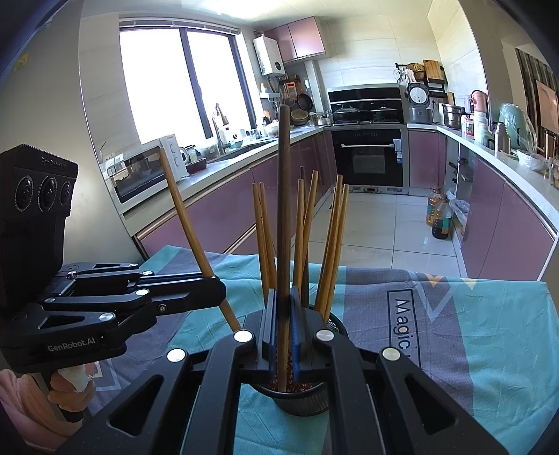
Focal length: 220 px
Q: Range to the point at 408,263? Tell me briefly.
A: Approximately 1244 millimetres.
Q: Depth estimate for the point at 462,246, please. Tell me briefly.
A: Estimated at 1032 millimetres.
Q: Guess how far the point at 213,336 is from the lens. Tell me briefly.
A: The point at 213,336 sits about 275 millimetres away.
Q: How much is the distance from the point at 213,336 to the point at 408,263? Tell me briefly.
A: approx 1350 millimetres
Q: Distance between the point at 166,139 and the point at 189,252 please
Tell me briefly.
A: About 663 millimetres, straight-line.
